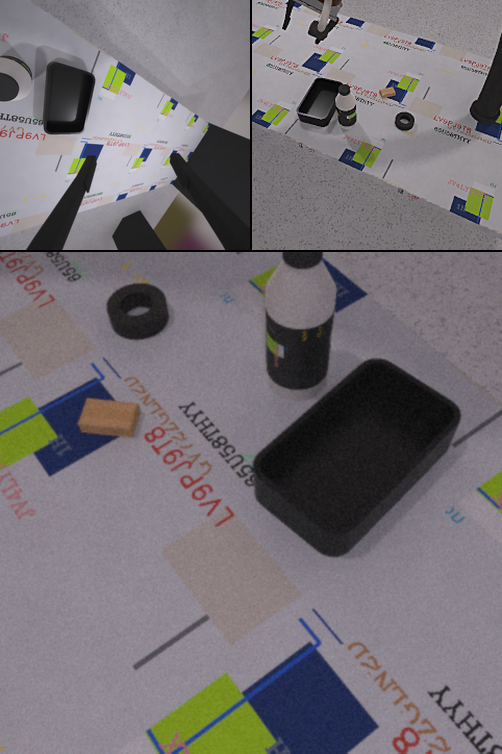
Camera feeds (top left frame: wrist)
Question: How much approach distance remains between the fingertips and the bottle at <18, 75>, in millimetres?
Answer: 81

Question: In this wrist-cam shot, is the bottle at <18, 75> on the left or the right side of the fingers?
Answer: left

